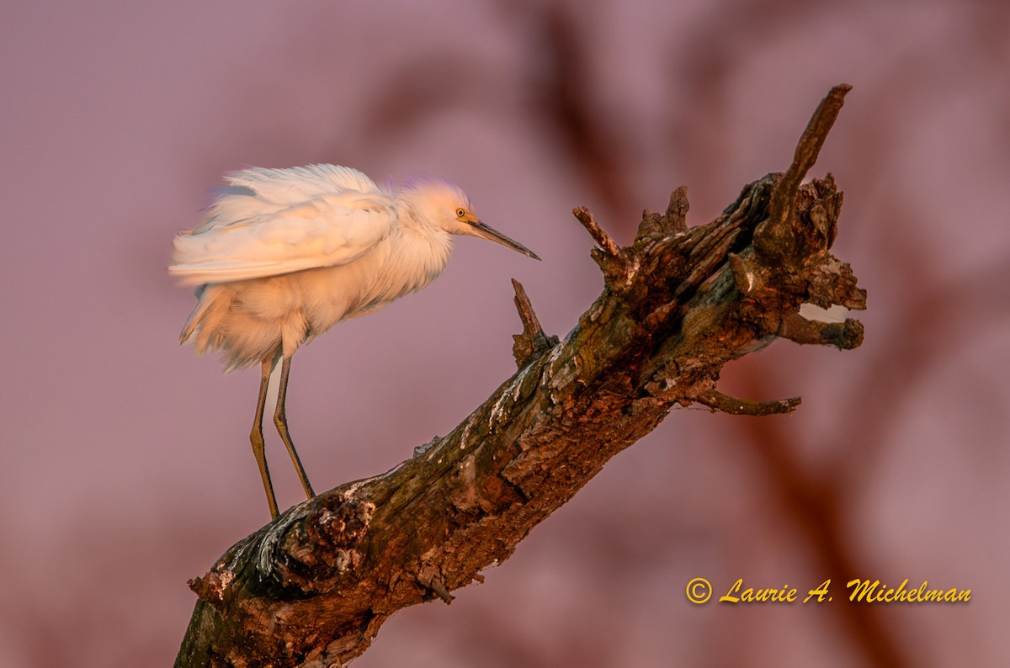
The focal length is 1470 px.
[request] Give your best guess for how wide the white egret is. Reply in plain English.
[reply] It's about 0.32 m across.
